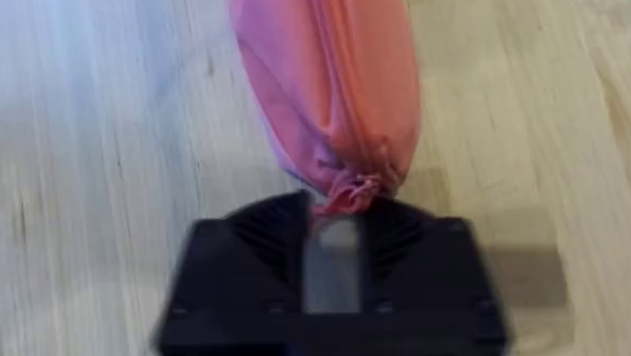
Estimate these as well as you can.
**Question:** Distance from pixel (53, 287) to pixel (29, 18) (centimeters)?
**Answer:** 16.4

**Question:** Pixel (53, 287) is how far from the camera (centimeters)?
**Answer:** 23.1

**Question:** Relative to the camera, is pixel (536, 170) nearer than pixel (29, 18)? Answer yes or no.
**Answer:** Yes.

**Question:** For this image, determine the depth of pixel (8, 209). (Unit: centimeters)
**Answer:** 23.8

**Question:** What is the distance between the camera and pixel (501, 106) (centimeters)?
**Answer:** 21.5

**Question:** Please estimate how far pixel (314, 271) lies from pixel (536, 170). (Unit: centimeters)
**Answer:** 13.3

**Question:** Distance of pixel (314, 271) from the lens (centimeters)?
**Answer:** 22.2

